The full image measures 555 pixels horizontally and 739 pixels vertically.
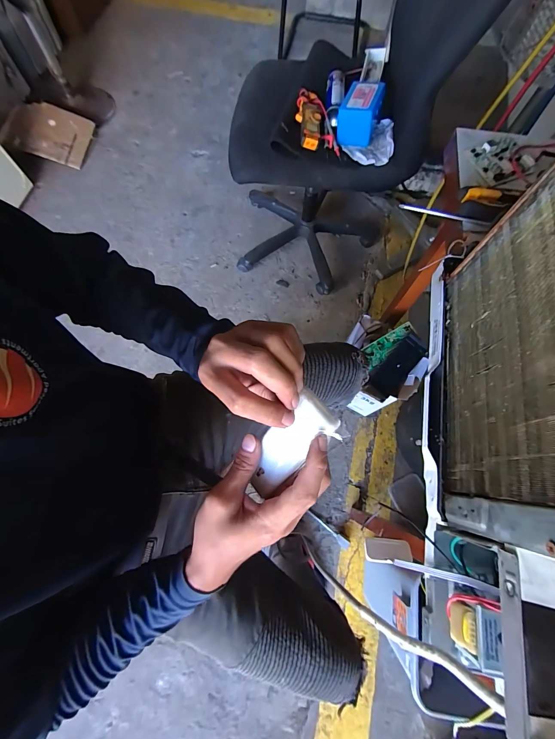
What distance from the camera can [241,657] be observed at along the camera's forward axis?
17.25 inches

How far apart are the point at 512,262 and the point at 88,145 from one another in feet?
6.256

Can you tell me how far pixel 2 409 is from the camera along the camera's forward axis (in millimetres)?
228

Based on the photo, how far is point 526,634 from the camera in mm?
190

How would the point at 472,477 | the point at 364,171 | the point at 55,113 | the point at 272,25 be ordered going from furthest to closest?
1. the point at 272,25
2. the point at 55,113
3. the point at 364,171
4. the point at 472,477

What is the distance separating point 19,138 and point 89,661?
1.967 metres

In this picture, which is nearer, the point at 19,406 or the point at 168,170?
the point at 19,406

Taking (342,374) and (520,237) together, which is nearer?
(520,237)

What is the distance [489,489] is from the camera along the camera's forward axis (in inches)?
9.70

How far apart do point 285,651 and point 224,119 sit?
205.7 centimetres

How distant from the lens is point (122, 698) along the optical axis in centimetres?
84.3

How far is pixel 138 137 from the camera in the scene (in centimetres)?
150.8

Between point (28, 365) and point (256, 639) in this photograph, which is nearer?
point (28, 365)

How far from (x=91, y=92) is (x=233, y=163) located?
1.478 meters

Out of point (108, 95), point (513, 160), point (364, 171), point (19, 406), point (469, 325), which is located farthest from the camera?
point (108, 95)

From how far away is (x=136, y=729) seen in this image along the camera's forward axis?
0.825 meters

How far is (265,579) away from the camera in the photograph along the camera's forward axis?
0.489 m

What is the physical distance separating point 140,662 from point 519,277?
4.102ft

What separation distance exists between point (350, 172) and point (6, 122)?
64.65 inches

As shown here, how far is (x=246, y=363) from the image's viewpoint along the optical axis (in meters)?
0.223

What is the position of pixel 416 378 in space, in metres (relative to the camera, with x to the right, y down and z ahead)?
(0.375, 0.024, 0.807)

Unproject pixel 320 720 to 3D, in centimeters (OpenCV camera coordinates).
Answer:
(11.8, 96.6, 82.5)

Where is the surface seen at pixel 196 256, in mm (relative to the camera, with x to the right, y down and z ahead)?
(-353, -495, 1315)
